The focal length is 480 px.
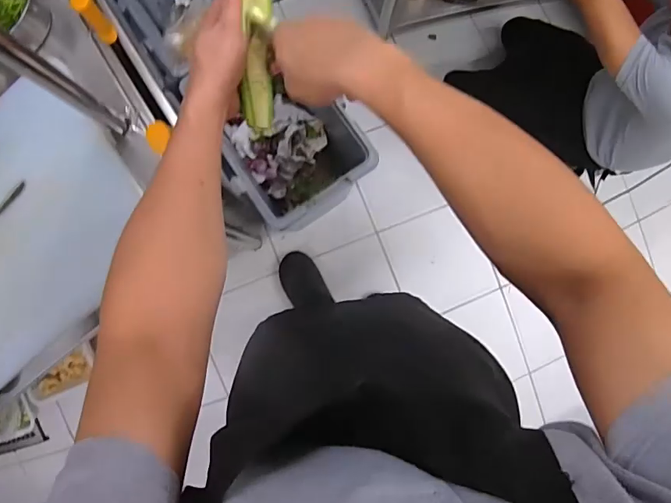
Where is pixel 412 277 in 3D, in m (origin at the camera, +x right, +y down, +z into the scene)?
(0.228, 0.076, 1.420)

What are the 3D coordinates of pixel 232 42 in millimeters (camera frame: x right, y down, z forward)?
(-96, -194, 409)

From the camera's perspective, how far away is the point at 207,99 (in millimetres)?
403

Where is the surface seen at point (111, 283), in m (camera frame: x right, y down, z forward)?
(-0.164, 0.023, 0.326)

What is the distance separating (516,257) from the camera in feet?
0.963

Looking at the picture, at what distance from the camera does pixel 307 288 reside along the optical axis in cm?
137.7

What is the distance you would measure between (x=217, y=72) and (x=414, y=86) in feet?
0.628

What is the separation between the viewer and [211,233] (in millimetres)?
372

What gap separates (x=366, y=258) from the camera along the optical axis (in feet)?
4.724

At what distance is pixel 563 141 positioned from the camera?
1591 millimetres

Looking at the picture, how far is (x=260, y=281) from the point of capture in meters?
1.378

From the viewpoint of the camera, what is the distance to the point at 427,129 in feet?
1.019

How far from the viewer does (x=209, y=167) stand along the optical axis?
0.394 meters
